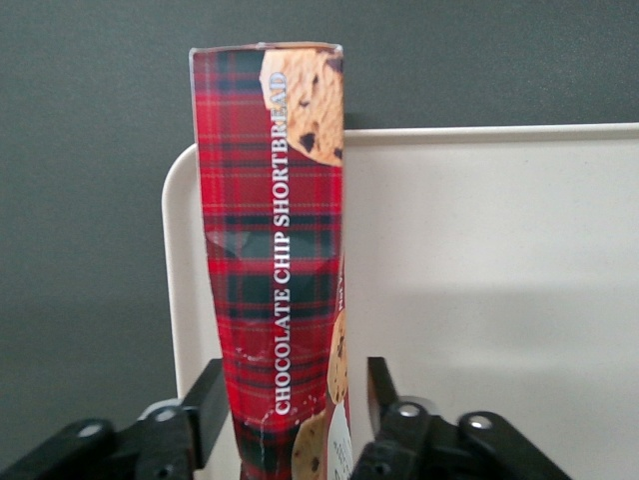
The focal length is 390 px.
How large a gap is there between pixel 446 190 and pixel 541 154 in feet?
0.164

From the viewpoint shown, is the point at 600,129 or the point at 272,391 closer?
the point at 272,391

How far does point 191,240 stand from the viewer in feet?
0.661

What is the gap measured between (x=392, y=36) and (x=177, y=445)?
0.192m

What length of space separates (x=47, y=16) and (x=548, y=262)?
11.06 inches

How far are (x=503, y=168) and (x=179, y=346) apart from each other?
0.191 meters

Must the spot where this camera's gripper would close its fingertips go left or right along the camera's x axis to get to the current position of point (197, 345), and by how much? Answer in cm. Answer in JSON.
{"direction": "left", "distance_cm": 5.5}

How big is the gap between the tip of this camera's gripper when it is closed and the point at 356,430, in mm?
76

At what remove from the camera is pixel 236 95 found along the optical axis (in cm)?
10.0

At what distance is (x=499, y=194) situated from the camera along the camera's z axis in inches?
7.69

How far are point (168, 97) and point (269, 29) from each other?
0.200 ft

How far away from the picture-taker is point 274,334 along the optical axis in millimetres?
107

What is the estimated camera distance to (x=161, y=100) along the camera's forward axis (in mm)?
196

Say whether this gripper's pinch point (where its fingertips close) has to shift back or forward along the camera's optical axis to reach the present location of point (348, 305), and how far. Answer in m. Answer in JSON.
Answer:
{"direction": "forward", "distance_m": 0.040}

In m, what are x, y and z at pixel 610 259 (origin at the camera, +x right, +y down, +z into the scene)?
(0.148, 0.007, 0.198)

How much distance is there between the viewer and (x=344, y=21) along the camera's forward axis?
0.188m

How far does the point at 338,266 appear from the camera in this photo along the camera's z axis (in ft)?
0.363

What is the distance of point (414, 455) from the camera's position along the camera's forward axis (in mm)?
86

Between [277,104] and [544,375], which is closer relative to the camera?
[277,104]

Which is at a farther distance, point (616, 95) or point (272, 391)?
point (616, 95)

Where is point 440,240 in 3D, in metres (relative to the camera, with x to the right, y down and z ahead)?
(0.061, -0.002, 0.199)

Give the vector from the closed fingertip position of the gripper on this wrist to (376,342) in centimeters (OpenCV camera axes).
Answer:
(4.1, -0.1, 4.2)

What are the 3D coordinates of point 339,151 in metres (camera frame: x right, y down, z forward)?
(0.005, -0.025, 0.105)

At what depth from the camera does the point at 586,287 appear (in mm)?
200
